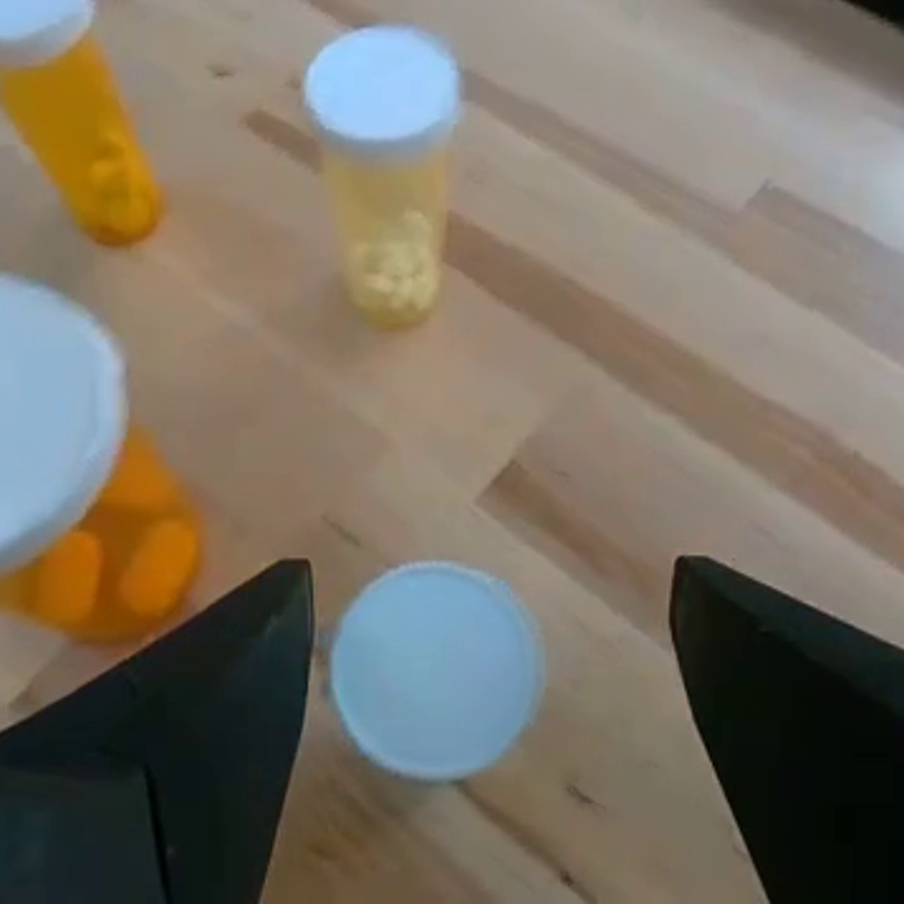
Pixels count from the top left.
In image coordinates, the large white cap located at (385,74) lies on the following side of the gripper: left.
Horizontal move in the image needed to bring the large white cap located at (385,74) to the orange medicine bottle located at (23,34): left.
